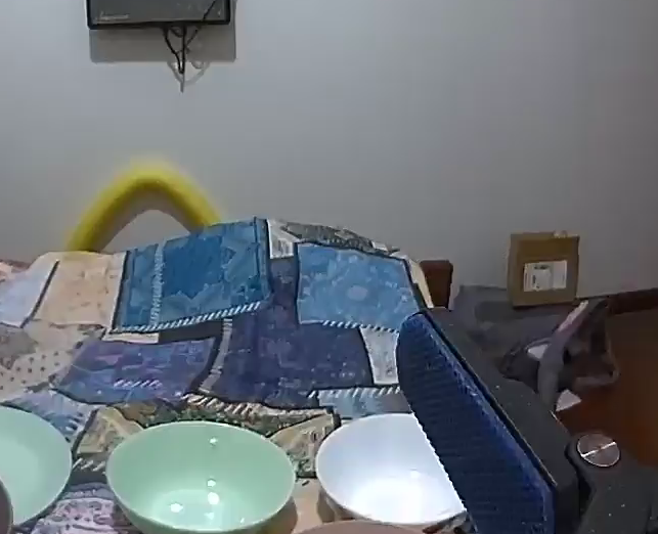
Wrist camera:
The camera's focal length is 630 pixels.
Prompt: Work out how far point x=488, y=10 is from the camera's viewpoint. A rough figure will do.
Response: roughly 1.7 meters

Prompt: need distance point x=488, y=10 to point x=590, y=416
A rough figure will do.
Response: roughly 1.2 meters

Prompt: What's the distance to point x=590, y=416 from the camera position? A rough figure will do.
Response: roughly 1.6 meters

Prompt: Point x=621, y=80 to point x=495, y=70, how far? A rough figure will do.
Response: roughly 0.5 meters

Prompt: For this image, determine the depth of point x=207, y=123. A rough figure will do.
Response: roughly 1.7 meters

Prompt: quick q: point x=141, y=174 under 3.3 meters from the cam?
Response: yes

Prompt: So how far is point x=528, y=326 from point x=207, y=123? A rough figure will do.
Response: roughly 1.1 meters

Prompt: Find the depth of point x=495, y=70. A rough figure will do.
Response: roughly 1.8 meters

